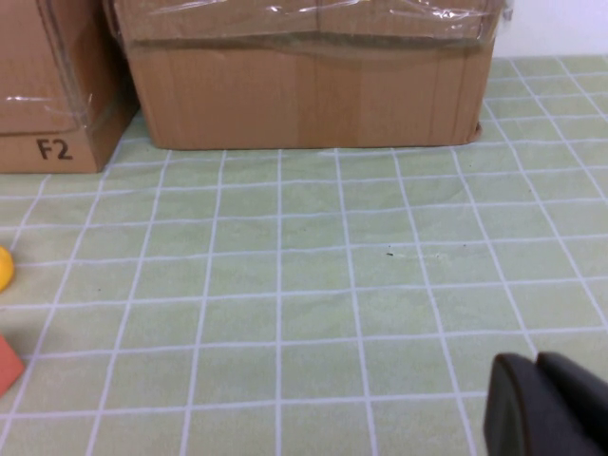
> What's farther from the viewpoint: the spot at <209, 179> or the spot at <540, 28>?
The spot at <540, 28>
> How far is the spot at <540, 28> away from the spot at <550, 417>, in m?
About 0.599 metres
> How far does the camera sit from the spot at <140, 406>, in m?
About 0.315 metres
> Which is at a greater distance from the camera, the spot at <550, 417> or the spot at <161, 55>?
The spot at <161, 55>
> How far from the spot at <171, 236> is the spot at <140, 406>, in m?
About 0.140 metres
> Depth to the spot at <171, 236>, please. I need it in m.
About 0.419 metres
> depth from camera for the spot at <399, 260>
I need it in m.
About 0.389 metres
